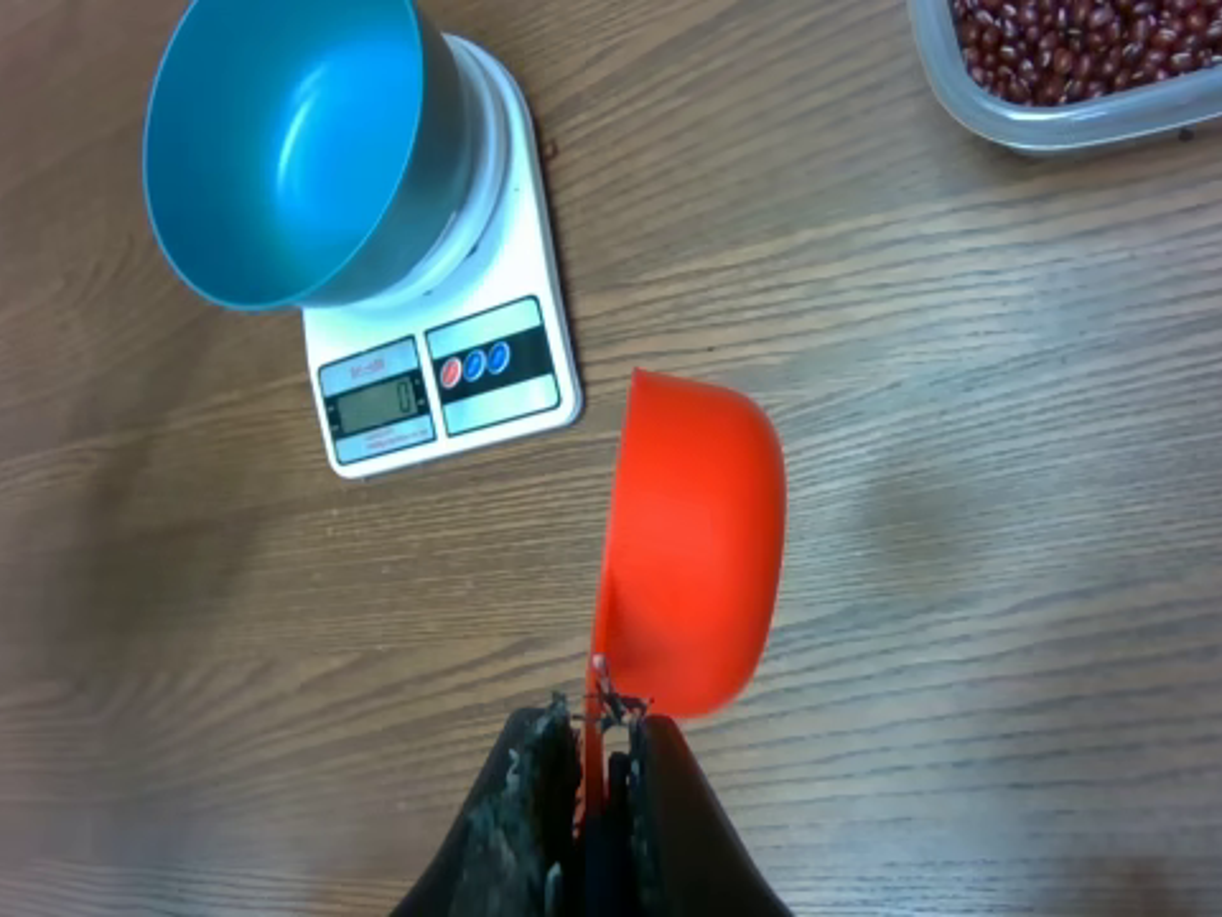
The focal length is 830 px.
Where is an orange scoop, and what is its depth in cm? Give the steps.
Position in the image: (696, 510)
Opposite edges: (606, 536), (780, 562)
Size in the image = sqrt((780 - 606)^2 + (562 - 536)^2) = 176 px
True size: about 2.7 cm
Distance = focal length * true size / size in the image = 830 * 2.7 / 176 = 12.7 cm
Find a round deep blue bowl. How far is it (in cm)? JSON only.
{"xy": [306, 118], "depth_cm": 42.8}
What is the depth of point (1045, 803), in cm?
30.9
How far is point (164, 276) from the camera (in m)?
0.536
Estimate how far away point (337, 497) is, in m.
0.464
